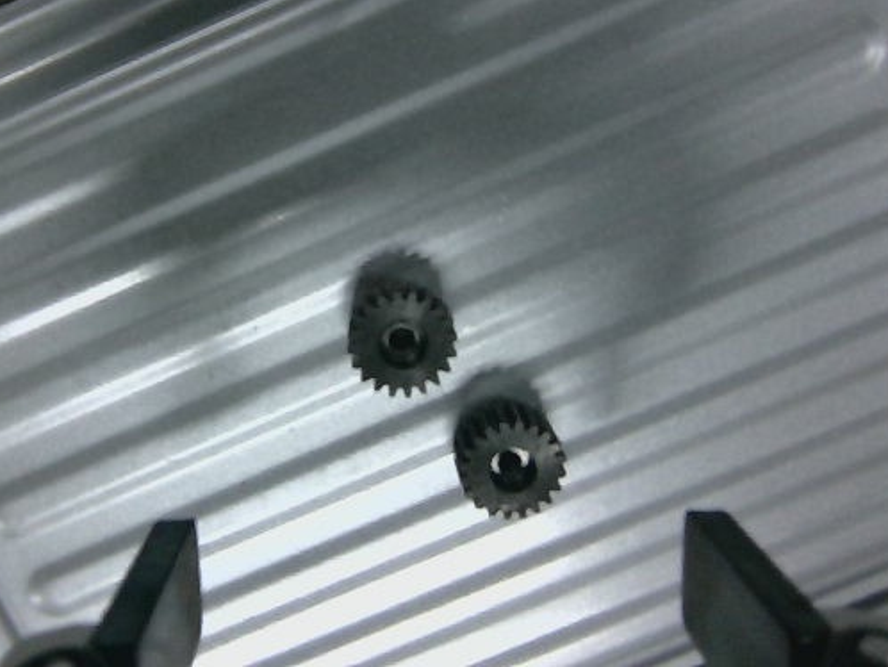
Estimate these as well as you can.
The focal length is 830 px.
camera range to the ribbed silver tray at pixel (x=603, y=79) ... 165 mm
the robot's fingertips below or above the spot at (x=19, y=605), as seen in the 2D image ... Above
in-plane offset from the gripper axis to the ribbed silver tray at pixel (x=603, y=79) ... Right: 34 mm, up: 88 mm
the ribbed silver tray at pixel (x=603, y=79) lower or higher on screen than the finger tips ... Higher
